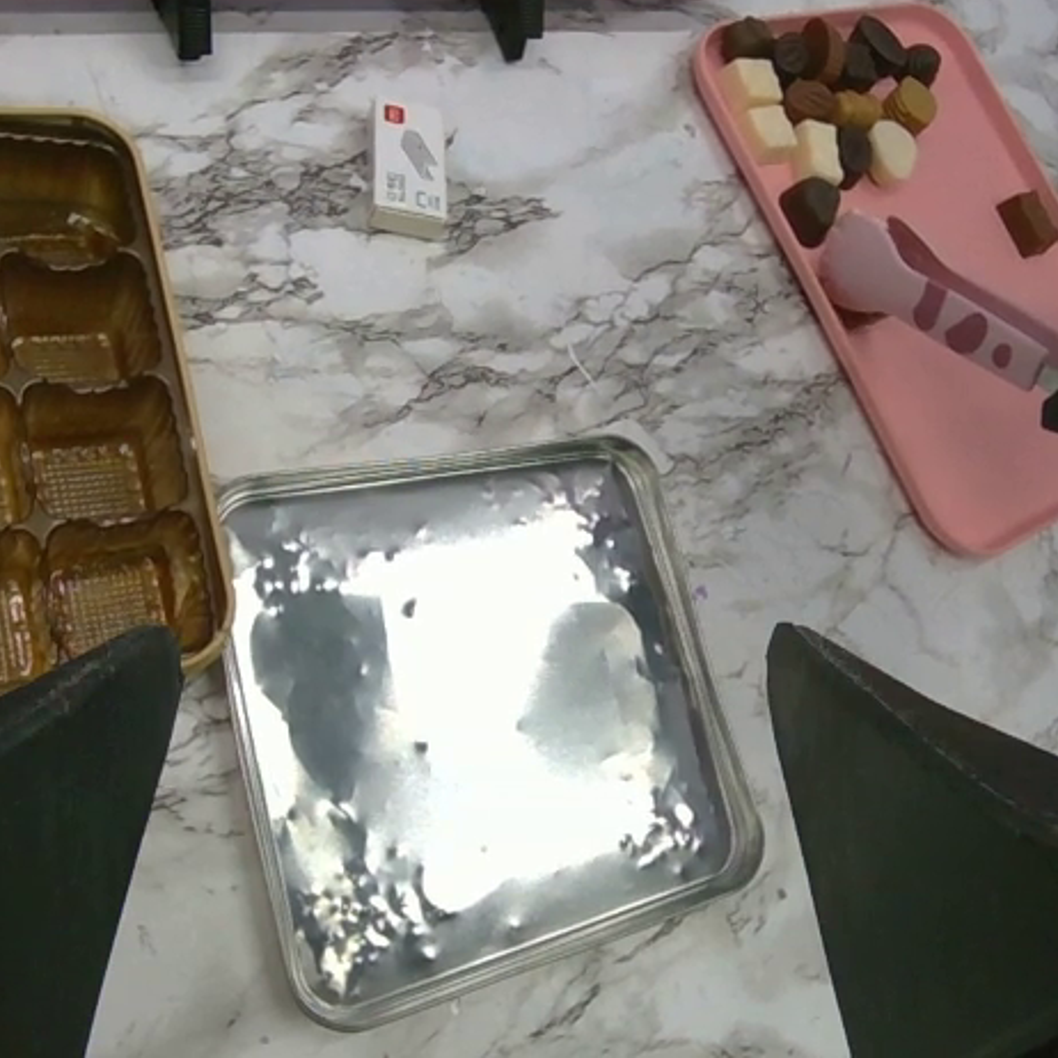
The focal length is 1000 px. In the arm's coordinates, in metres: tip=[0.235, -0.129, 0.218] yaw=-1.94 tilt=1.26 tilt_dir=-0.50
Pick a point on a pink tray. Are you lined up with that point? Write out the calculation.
Pink tray: pixel (997, 475)
Going straight down, the gripper lands at: (255, 784)
Offset right in the image ≈ 0.361 m
Offset up in the image ≈ 0.168 m
Image right, in the arm's axes = (cos(yaw), sin(yaw)) = (cos(-1.94), sin(-1.94)) = (-0.361, -0.933)
Image up, in the arm's axes = (-sin(yaw), cos(yaw)) = (0.933, -0.361)
Move = offset right × image right + offset up × image up = 0.361 × (-0.361, -0.933) + 0.168 × (0.933, -0.361) = (0.026, -0.397) m
Target = tip + move = (0.235, -0.129) + (0.026, -0.397) = (0.261, -0.526) m
Length of the move = √(0.026² + (-0.397)²) = 0.398 m
Lined up (within 0.02 m)? 0.398 ≥ 0.02, so no
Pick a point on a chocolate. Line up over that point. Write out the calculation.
Chocolate: pixel (809, 200)
Going straight down, the gripper lands at: (255, 784)
Offset right in the image ≈ 0.243 m
Offset up in the image ≈ 0.291 m
Image right, in the arm's axes = (cos(yaw), sin(yaw)) = (cos(-1.94), sin(-1.94)) = (-0.361, -0.933)
Image up, in the arm's axes = (-sin(yaw), cos(yaw)) = (0.933, -0.361)
Move = offset right × image right + offset up × image up = 0.243 × (-0.361, -0.933) + 0.291 × (0.933, -0.361) = (0.184, -0.332) m
Target = tip + move = (0.235, -0.129) + (0.184, -0.332) = (0.419, -0.461) m
Length of the move = √(0.184² + (-0.332)²) = 0.380 m
Already lined up (within 0.02 m)? 0.380 ≥ 0.02, so no
